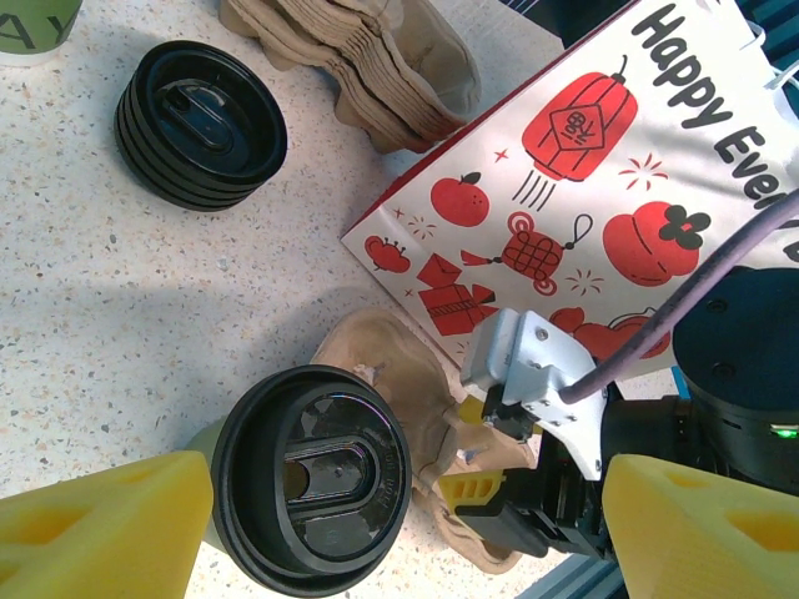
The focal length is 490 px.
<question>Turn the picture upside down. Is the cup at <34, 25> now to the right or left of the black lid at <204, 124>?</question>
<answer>right</answer>
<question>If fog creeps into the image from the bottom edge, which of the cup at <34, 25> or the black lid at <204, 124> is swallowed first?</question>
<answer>the black lid</answer>
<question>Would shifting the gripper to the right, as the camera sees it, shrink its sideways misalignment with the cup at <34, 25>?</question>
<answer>no</answer>
